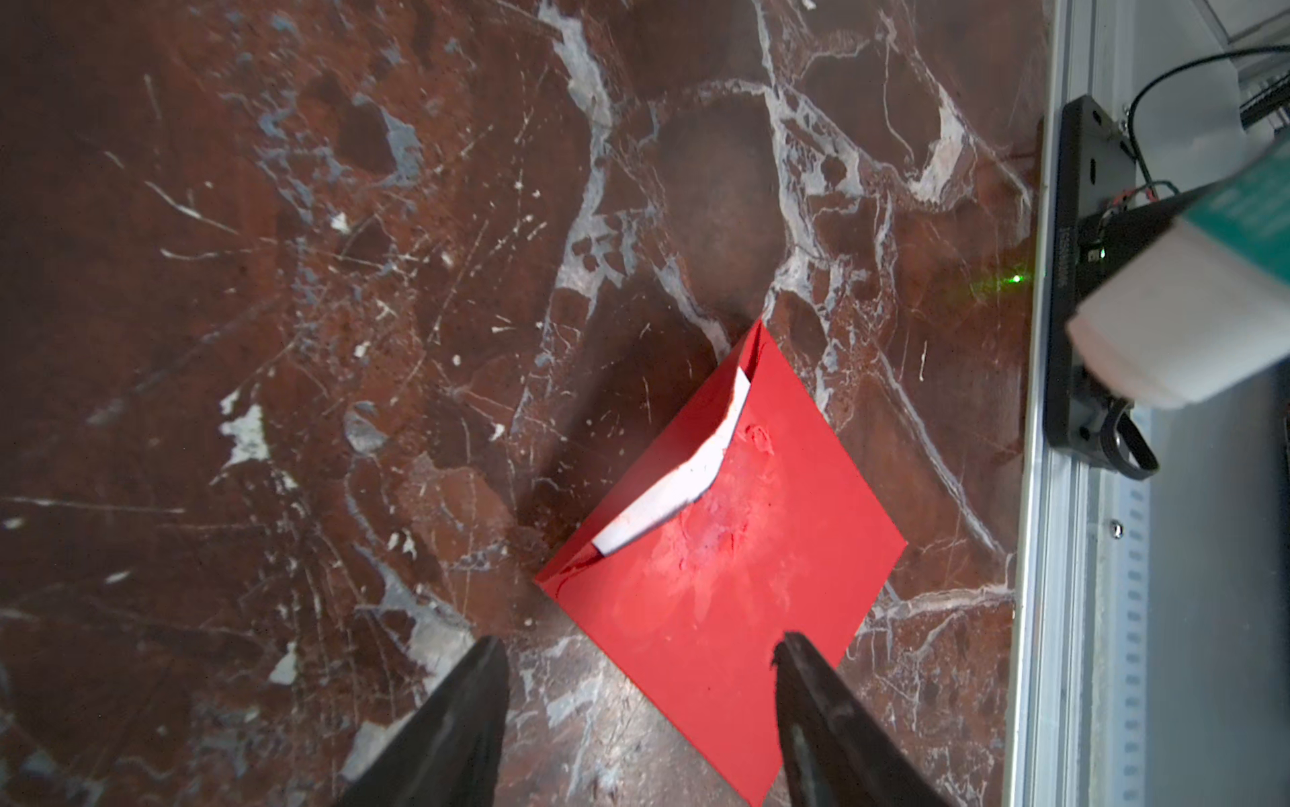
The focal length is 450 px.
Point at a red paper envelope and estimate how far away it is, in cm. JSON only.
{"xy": [692, 569], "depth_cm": 14.1}
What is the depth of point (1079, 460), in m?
0.253
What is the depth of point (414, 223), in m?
0.120
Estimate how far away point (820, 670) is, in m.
0.081
